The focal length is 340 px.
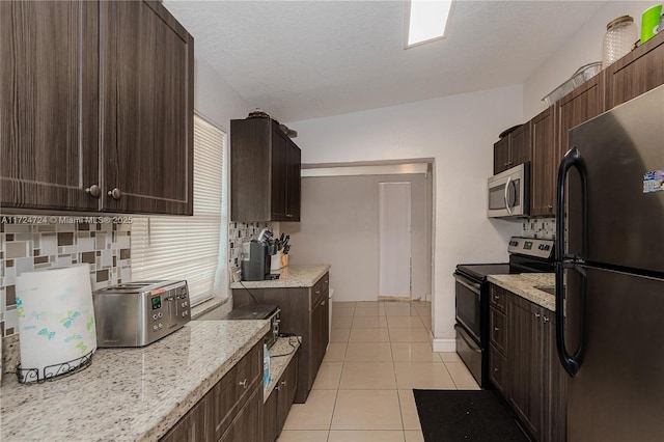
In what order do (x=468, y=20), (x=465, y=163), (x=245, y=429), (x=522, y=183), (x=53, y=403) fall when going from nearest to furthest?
1. (x=53, y=403)
2. (x=245, y=429)
3. (x=468, y=20)
4. (x=522, y=183)
5. (x=465, y=163)

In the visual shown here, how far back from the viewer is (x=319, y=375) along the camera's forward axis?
10.4ft

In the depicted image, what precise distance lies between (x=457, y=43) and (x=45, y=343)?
296 cm

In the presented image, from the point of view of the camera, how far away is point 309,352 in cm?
280

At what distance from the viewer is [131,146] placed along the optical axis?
1.17 metres

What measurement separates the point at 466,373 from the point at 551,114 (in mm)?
2375

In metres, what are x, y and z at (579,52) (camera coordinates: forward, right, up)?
(2.66, 1.94, 1.32)

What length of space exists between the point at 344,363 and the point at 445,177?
228 centimetres

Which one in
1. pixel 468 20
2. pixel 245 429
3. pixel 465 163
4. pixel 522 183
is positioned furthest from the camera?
pixel 465 163

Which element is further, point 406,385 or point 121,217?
point 406,385

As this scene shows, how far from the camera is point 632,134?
45.4 inches

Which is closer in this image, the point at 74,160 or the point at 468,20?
the point at 74,160

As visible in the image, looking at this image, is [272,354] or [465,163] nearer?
[272,354]

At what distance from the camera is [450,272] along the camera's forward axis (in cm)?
380

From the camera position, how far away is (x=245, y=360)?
1396 millimetres

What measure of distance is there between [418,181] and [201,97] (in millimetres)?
4278

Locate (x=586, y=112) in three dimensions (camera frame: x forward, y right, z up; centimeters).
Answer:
(207, 156, 66)

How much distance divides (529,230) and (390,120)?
190cm

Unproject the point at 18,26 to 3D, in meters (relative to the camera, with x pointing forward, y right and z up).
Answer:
(0.80, -0.74, 0.46)

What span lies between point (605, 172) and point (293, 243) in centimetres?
517

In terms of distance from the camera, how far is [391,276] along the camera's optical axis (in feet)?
19.6

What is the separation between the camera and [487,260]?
147 inches

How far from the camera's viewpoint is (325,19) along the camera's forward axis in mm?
2033
